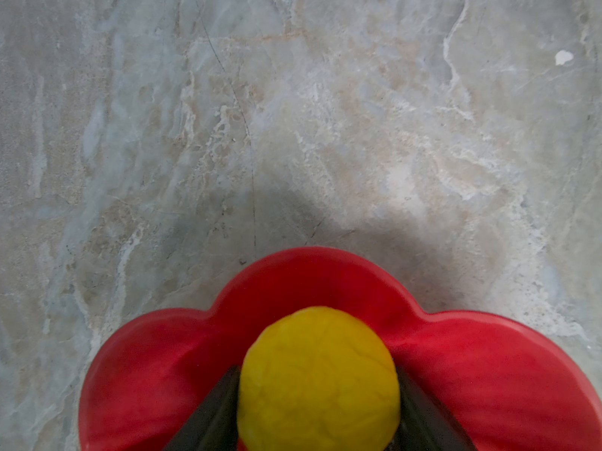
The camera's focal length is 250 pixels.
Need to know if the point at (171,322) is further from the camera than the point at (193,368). no
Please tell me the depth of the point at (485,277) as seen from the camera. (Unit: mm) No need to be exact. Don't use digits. one hundred thirty-four millimetres
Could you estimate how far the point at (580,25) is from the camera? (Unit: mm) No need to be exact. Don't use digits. one hundred thirty millimetres
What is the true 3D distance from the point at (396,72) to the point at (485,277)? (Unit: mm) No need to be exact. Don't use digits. one hundred nineteen millimetres
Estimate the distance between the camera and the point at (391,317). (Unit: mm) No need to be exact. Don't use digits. one hundred three millimetres
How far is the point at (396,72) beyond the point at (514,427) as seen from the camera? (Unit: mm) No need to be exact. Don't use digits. forty-two millimetres
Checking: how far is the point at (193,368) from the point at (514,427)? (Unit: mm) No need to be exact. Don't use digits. one hundred fifty-one millimetres
